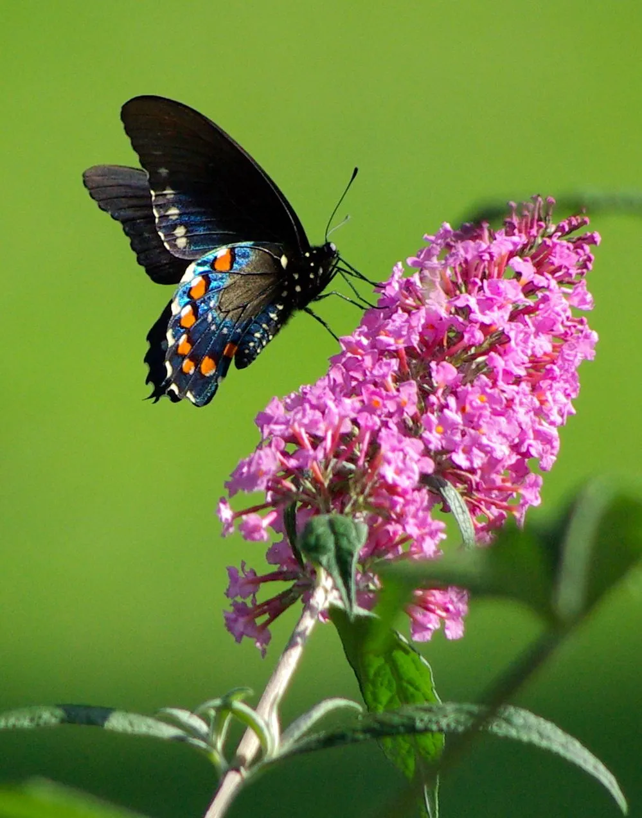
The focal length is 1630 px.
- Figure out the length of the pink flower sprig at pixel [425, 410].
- My estimate is 11.1 cm.
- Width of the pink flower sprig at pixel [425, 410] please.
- I'd estimate 5.1 cm.
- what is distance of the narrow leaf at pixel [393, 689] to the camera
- The camera is 31.1 cm from the narrow leaf at pixel [393, 689].
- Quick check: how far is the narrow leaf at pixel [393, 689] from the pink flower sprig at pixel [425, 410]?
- Straight line: 5.7 cm.
